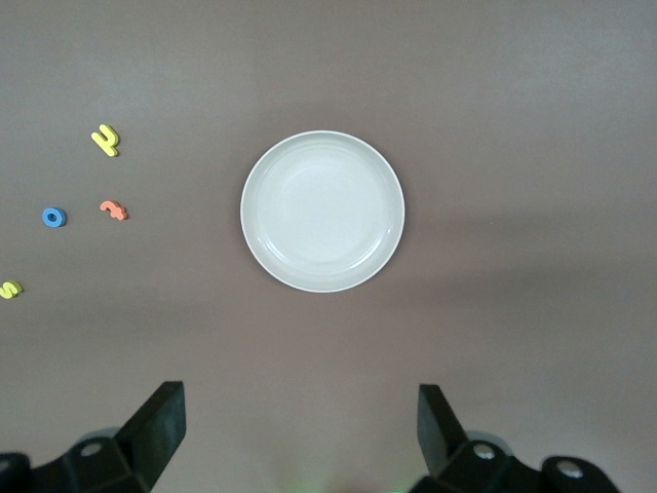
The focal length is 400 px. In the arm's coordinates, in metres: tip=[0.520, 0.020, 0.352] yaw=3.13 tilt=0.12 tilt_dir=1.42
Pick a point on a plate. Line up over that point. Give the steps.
Plate: at (322, 210)
Spot straight below the gripper: (324, 230)
Offset right in the picture ≈ -0.001 m
Offset up in the picture ≈ 0.026 m
Picture right, in the arm's axes = (cos(yaw), sin(yaw)) = (cos(3.13), sin(3.13)) = (-1.000, 0.012)
Picture up, in the arm's axes = (-sin(yaw), cos(yaw)) = (-0.012, -1.000)
Move = offset right × picture right + offset up × picture up = -0.001 × (-1.000, 0.012) + 0.026 × (-0.012, -1.000) = (0.001, -0.026) m
Goal = tip + move = (0.520, 0.020) + (0.001, -0.026) = (0.521, -0.006) m
Distance to move = √(0.001² + (-0.026)²) = 0.026 m
Lined up before moving (within 0.02 m)? 0.026 ≥ 0.02, so no
